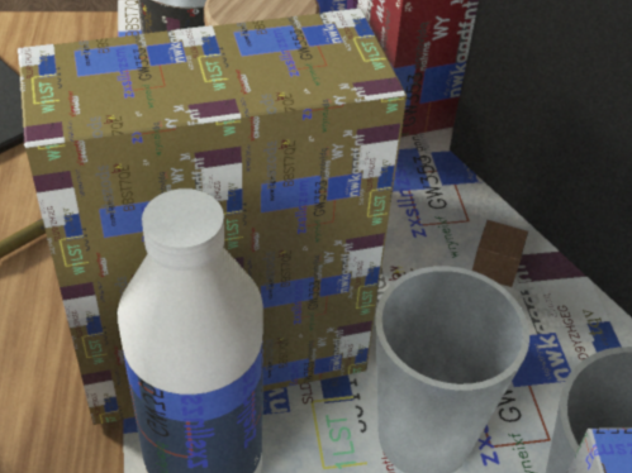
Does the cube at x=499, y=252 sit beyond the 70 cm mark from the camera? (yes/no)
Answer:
No.
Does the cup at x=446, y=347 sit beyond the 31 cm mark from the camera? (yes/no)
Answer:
Yes.
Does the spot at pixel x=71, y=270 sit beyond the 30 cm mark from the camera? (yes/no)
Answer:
Yes.
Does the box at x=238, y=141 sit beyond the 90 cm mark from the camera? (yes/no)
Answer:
No.
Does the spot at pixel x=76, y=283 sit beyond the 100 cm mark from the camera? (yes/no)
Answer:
No.
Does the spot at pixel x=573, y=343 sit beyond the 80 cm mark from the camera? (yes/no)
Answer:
No.
